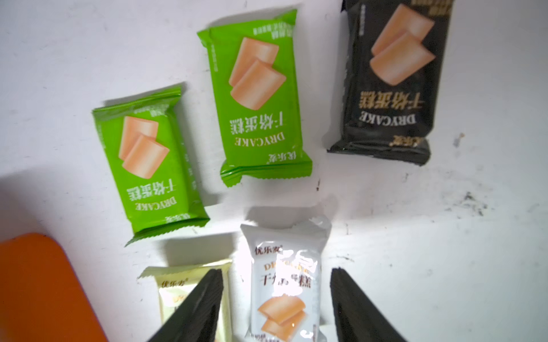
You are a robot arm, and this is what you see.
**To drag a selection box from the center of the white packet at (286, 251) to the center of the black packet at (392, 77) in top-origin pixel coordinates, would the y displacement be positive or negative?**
negative

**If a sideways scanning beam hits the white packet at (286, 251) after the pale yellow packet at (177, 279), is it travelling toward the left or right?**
right

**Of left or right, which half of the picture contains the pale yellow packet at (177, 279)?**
left

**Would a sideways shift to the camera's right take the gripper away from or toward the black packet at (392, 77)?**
toward

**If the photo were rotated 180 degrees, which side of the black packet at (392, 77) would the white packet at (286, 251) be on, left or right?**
right

